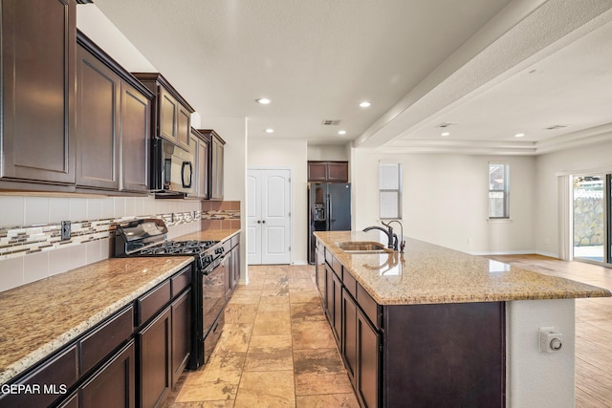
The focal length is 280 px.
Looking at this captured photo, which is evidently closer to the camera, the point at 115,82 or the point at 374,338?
the point at 374,338

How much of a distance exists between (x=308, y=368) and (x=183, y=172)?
2005mm

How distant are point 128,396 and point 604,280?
22.0 feet

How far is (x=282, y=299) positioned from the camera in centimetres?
373

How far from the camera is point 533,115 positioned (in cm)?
440

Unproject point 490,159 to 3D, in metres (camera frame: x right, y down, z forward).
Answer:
(4.52, -1.10, 6.85)

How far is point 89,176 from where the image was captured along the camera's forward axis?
1.46 metres

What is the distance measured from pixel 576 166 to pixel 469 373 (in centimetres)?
702

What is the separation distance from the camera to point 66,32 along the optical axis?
120 cm

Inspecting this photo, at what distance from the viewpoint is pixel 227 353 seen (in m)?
2.41

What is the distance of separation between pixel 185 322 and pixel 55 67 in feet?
5.55

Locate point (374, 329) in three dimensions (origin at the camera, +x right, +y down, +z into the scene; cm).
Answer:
(34, 63, 140)

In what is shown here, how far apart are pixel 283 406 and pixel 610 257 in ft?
23.7

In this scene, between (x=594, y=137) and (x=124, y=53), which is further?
(x=594, y=137)

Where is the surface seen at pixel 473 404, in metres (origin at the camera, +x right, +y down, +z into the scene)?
(0.79, 0.95, 1.32)

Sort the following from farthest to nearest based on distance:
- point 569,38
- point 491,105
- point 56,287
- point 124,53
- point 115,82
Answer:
point 491,105
point 124,53
point 569,38
point 115,82
point 56,287

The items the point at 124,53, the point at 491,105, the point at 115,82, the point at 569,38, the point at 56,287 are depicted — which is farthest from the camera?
the point at 491,105

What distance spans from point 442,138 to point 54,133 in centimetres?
647

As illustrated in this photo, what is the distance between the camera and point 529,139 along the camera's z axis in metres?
6.07

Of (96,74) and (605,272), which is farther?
(605,272)

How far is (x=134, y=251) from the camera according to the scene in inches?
85.8

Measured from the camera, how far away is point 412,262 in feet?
6.43

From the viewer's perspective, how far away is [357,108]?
3980 mm
